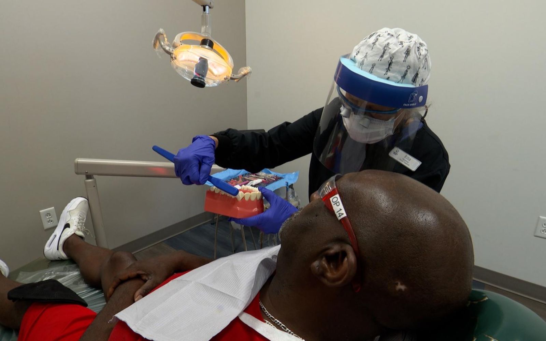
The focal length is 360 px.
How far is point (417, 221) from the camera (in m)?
0.590
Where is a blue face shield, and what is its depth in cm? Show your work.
Location: (364, 117)
Opposite edges: (318, 158), (427, 86)
Size in the image = √((427 - 318)² + (158 - 86)²) = 131 px
Actual size ≈ 32.5 cm
Depth = focal length × actual size / size in the image = 360 × 32.5 / 131 = 89.3 cm
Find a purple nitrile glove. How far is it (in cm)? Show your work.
Location: (270, 214)
Opposite edges: (237, 223), (290, 203)
Size in the image = √((290 - 237)² + (223 - 203)²) = 57 px
Actual size ≈ 17.6 cm
Depth = focal length × actual size / size in the image = 360 × 17.6 / 57 = 111.2 cm
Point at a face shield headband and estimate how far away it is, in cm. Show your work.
Location: (377, 87)
Opposite edges: (335, 73), (425, 102)
Size in the image = √((425 - 335)² + (102 - 73)²) = 95 px
Actual size ≈ 21.2 cm
Depth = focal length × actual size / size in the image = 360 × 21.2 / 95 = 80.3 cm
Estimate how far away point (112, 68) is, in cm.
158.6
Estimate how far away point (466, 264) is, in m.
0.596
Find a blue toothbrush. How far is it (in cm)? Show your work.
Location: (211, 178)
Opposite edges: (153, 147), (237, 193)
Size in the image = √((237 - 153)² + (193 - 147)²) = 96 px
Actual size ≈ 27.4 cm
Depth = focal length × actual size / size in the image = 360 × 27.4 / 96 = 102.8 cm
